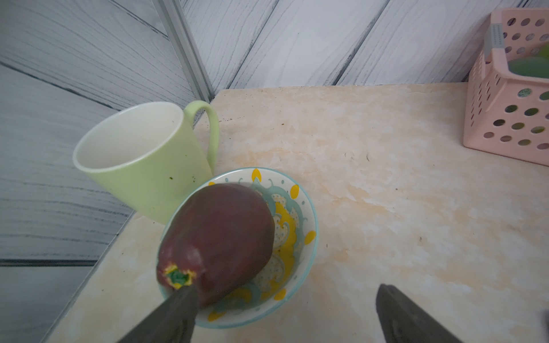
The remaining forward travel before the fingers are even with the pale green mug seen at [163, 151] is 6.0 cm.
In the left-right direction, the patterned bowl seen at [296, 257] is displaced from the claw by 1.5 cm right.
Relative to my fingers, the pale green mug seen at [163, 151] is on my left.
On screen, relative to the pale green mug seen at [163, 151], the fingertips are lower.
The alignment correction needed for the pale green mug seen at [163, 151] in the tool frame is 7.7 cm left and 4.3 cm up.
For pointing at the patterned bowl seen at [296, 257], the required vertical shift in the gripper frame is down.
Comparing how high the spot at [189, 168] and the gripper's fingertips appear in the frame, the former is higher.
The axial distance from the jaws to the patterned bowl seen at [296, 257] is 4.6 cm.
